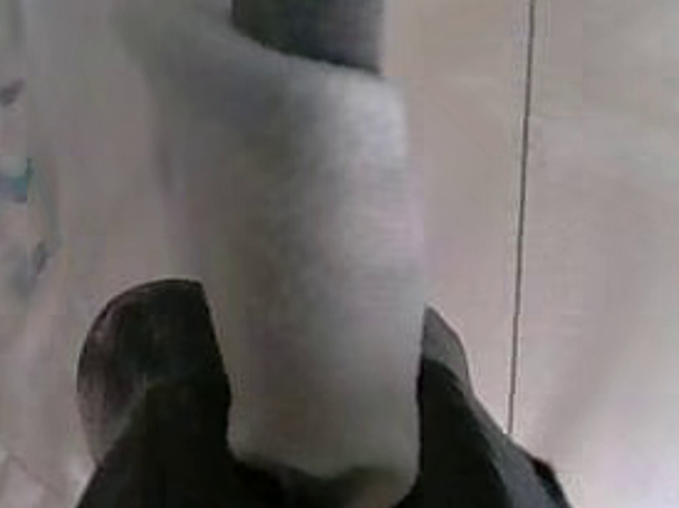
What's the straight distance from point (311, 338) over to point (566, 154)? Measure in centimeters. A rough figure will do. Use a full sentence. -> The direct distance between point (311, 338) and point (566, 154) works out to 89 cm.
Which of point (566, 154) or point (506, 459) is the shorter distance from the camera? Use a full sentence. -> In the comparison between point (566, 154) and point (506, 459), the closer to the camera is point (506, 459).
Relative to the camera, is point (251, 219) farther off than point (519, 288)? Yes or no? -> no
